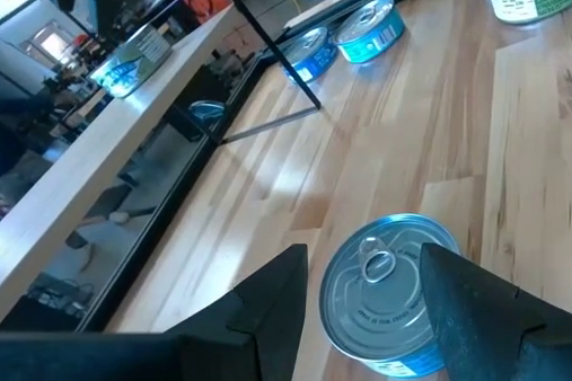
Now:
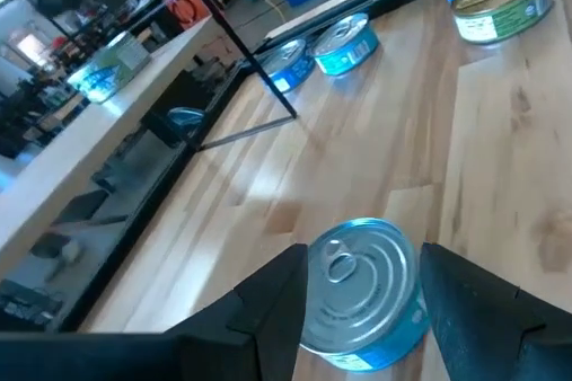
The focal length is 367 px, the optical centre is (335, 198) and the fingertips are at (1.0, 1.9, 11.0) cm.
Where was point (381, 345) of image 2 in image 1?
[428, 351]
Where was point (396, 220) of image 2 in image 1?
[435, 215]
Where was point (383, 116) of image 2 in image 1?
[413, 104]
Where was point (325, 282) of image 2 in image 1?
[362, 282]
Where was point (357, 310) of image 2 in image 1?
[400, 313]
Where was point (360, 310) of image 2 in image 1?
[403, 313]
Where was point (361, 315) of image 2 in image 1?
[404, 318]
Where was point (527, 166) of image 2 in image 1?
out of view
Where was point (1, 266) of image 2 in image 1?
[32, 266]
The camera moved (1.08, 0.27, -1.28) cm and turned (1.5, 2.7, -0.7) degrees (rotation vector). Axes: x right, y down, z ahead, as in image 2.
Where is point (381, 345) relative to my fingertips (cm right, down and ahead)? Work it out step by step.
In image 1: (428, 351)
Lens distortion: small
Without the rotation = (428, 351) rotated by (-1.5, -2.7, 0.7) degrees = (409, 362)
Shift in x = 409 - 381 = 28 px
Pixels from centre = 409 - 335 = 74 px
Depth = (focal length * move right - pixels from centre * move ahead) / shift = (367 * 1.08 - 74 * (-1.28)) / 28 = (396.36 - (-94.72)) / 28 = 491.08 / 28 = 17.5 cm
Right of the camera = (x - centre x) * depth / focal length = (381 - 335) * 17.5 / 367 = 2.2 cm
Down from the camera = (y - centre y) * depth / focal length = (345 - 198) * 17.5 / 367 = 7.0 cm
Offset = (right, down, depth) - fingertips = (2.2, 7.0, 17.5) - (1.0, 1.9, 11.0) = (1.2, 5.1, 6.5) cm
Between the fingers? no
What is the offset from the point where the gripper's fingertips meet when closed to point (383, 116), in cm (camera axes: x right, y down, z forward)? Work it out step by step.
In image 1: (413, 104)
Lens distortion: small
Without the rotation = (413, 104) rotated by (-1.5, -2.7, 0.7) degrees = (396, 116)
Shift in x = 396 - 383 = 13 px
Pixels from centre = 396 - 335 = 61 px
Depth = (focal length * move right - pixels from centre * move ahead) / shift = (367 * 1.08 - 61 * (-1.28)) / 13 = (396.36 - (-78.08)) / 13 = 474.44 / 13 = 36.5 cm
Right of the camera = (x - centre x) * depth / focal length = (383 - 335) * 36.5 / 367 = 4.8 cm
Down from the camera = (y - centre y) * depth / focal length = (116 - 198) * 36.5 / 367 = -8.2 cm
Offset = (right, down, depth) - fingertips = (4.8, -8.2, 36.5) - (1.0, 1.9, 11.0) = (3.8, -10.1, 25.5) cm
Between the fingers? no
